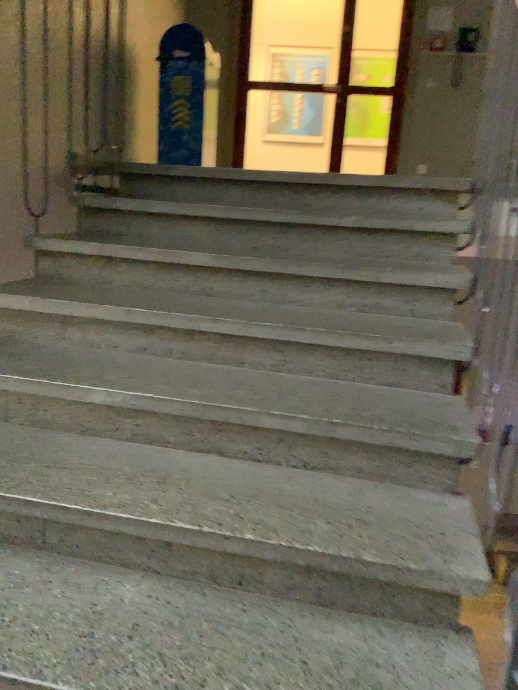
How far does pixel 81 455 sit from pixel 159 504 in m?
0.32

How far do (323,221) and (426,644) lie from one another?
4.93ft

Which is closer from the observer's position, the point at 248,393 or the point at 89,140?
the point at 248,393

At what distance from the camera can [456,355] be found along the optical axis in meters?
1.61

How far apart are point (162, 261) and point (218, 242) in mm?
233

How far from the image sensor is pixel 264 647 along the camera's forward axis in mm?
1088

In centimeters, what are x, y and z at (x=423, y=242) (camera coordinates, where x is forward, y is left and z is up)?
(211, -61, 35)

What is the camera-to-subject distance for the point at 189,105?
4.24 m

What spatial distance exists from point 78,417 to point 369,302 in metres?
0.99

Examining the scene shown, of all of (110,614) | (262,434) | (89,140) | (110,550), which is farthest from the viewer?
(89,140)

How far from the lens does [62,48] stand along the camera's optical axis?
2.80 m

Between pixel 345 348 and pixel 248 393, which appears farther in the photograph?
pixel 345 348

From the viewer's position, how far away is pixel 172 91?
428 centimetres

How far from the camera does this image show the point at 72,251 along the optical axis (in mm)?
2209

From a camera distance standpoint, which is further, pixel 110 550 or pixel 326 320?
pixel 326 320

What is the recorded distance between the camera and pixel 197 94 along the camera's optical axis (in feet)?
13.9

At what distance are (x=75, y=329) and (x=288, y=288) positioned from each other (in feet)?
2.39

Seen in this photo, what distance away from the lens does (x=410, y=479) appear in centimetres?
141

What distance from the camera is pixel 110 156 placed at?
12.3ft

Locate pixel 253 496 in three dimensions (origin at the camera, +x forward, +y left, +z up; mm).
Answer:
(1335, 10, -371)

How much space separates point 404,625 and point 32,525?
86 centimetres

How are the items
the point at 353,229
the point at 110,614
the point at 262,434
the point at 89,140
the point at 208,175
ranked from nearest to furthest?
the point at 110,614 → the point at 262,434 → the point at 353,229 → the point at 208,175 → the point at 89,140

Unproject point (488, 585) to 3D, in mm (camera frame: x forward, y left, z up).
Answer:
(1040, -419, -451)
